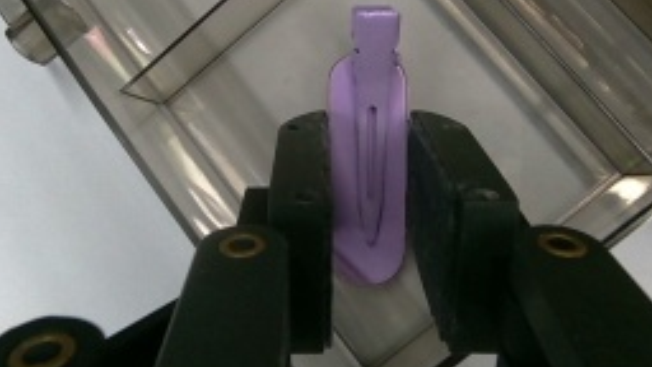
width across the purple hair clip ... 12 mm.
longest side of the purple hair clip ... 46 mm.
